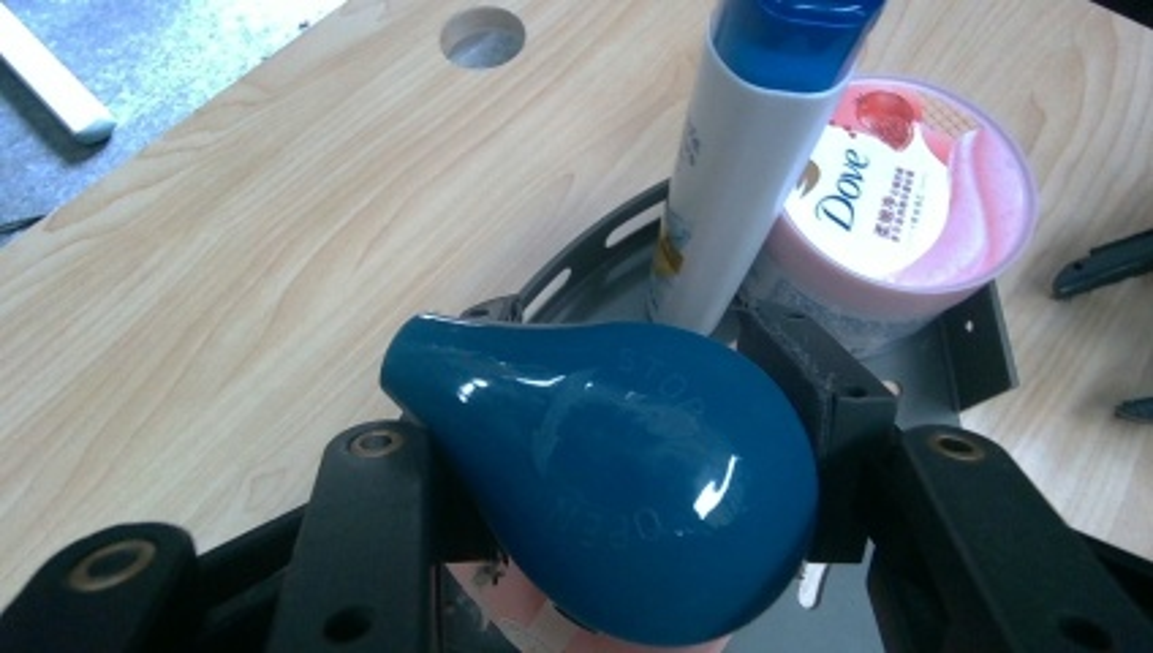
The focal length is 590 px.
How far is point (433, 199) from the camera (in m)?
0.298
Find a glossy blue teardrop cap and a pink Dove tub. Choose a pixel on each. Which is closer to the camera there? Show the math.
Glossy blue teardrop cap: at (621, 442), depth ~ 7.2 cm
Pink Dove tub: at (901, 229), depth ~ 20.4 cm
Compare the depths: 7.2 < 20.4
Closer: glossy blue teardrop cap
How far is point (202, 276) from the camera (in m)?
0.283
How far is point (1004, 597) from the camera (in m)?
0.050
